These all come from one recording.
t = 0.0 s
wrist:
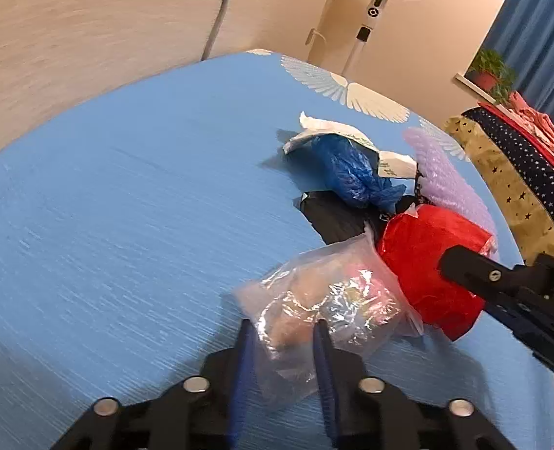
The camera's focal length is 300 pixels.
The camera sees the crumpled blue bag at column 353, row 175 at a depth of eight inches.
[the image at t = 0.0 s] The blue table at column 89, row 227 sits five inches from the camera.
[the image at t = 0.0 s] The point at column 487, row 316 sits seven inches from the camera.
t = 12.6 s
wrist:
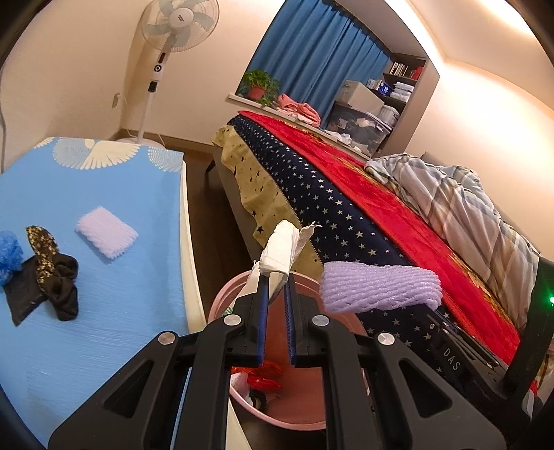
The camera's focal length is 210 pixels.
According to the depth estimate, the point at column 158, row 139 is fifty inches from the camera.
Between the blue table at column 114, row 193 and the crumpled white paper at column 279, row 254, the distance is thirteen inches.
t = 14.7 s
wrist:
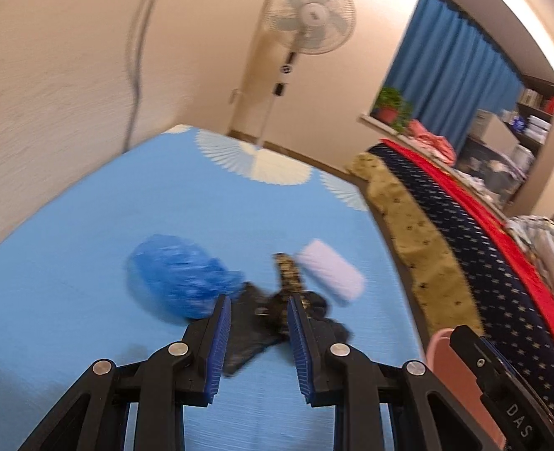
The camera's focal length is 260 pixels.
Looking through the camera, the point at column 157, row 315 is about seven inches away.
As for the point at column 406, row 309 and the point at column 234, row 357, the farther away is the point at column 406, row 309.
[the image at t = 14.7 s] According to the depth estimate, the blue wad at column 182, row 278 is seven inches from the camera.
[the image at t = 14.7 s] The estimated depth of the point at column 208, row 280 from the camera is eight inches.
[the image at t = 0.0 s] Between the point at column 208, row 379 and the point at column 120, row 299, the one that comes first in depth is the point at column 208, row 379.
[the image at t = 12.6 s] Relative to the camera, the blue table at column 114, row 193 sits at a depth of twelve inches.
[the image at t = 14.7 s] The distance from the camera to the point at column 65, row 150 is eight inches.
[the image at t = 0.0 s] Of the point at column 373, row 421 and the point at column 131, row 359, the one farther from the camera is the point at column 131, row 359.
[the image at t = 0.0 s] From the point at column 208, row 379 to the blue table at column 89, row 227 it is four inches.
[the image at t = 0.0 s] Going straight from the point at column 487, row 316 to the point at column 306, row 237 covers six inches.
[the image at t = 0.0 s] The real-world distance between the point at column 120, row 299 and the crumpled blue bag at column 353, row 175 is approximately seven inches.
